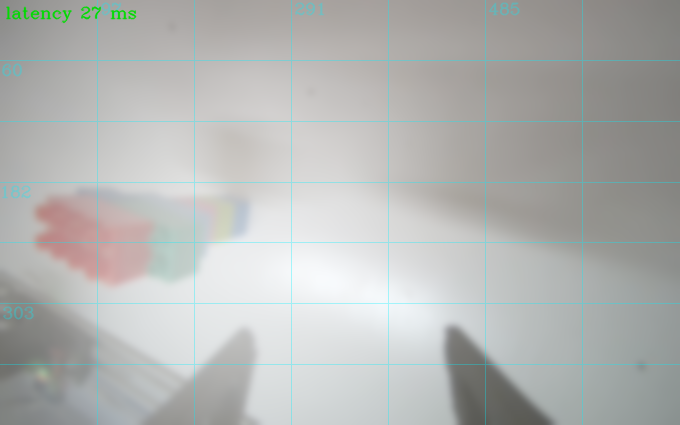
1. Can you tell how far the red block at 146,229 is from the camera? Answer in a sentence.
The camera's distance to the red block at 146,229 comes out to 13.8 cm.
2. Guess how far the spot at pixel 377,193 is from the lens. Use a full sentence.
Measured from the camera, the spot at pixel 377,193 is 19.1 cm away.
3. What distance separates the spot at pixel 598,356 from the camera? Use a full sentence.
The z-distance from the camera to the spot at pixel 598,356 is 15.6 cm.
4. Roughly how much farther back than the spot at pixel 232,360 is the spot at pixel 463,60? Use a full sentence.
With the spot at pixel 232,360 set to zero depth, the spot at pixel 463,60 sits at 8.4 cm.
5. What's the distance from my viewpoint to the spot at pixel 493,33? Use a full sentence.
The camera is separated from the spot at pixel 493,33 by 15.9 cm.
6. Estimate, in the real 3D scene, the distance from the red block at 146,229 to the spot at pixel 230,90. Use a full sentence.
The straight-line distance between the red block at 146,229 and the spot at pixel 230,90 is 14.6 cm.
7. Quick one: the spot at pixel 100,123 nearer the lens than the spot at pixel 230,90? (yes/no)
no
